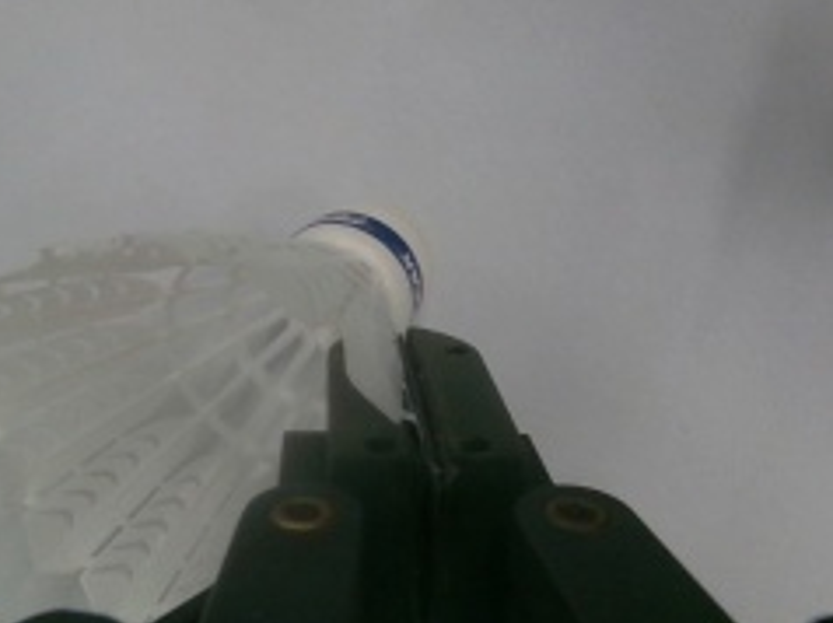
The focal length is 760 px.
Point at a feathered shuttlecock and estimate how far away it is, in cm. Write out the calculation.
Location: (145, 344)
Edge pixels: (0, 482), (421, 277)
Size in pixels = √((421 − 0)² + (482 − 277)²) = 468 px
Real size ≈ 7.6 cm
Distance from the camera = focal length × real size ÷ size in pixels = 760 × 7.6 ÷ 468 = 12.3 cm
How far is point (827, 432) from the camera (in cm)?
18.3
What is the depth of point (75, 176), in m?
0.15
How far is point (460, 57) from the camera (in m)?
0.20
